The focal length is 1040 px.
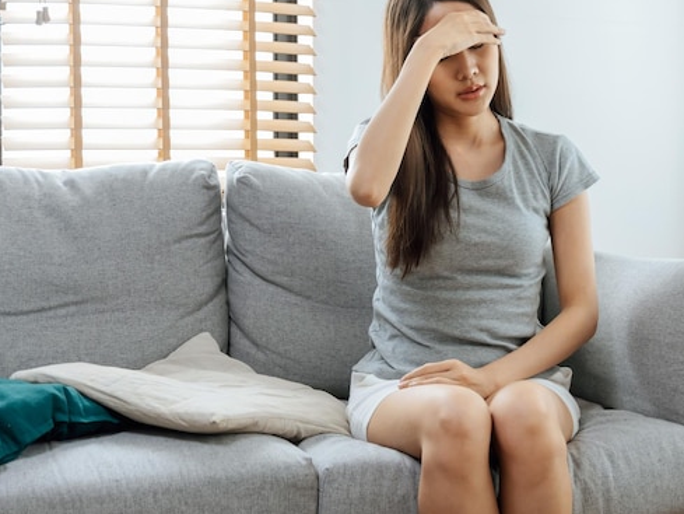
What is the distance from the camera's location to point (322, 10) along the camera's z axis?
9.32 feet

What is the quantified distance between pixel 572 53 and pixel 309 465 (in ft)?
6.22

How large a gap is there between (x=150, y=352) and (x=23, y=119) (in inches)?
35.3

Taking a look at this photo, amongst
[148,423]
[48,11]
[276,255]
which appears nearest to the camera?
[148,423]

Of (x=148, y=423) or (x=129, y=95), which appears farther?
(x=129, y=95)

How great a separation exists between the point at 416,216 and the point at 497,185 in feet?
0.54

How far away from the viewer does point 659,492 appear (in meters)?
1.63

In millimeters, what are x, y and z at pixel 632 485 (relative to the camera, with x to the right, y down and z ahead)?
(453, 355, 1607)

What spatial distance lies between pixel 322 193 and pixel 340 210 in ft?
0.17

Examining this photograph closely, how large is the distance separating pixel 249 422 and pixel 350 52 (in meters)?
1.47

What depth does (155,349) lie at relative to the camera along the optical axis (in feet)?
6.68

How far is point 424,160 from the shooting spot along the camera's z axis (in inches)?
71.7

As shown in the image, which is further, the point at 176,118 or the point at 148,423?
the point at 176,118

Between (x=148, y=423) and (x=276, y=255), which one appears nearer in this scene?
(x=148, y=423)

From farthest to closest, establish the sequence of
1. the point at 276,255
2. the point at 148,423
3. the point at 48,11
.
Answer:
the point at 48,11, the point at 276,255, the point at 148,423

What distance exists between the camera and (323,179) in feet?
7.26

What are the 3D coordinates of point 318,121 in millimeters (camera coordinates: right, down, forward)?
(-65, -371, 2853)

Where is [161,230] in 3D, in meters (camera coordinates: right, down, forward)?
(-0.36, -0.05, 2.09)

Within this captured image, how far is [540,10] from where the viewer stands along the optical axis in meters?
3.02

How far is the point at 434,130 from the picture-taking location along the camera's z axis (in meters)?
1.87

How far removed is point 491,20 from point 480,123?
19cm

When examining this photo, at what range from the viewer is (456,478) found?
4.74 ft

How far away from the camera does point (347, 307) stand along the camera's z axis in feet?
6.91
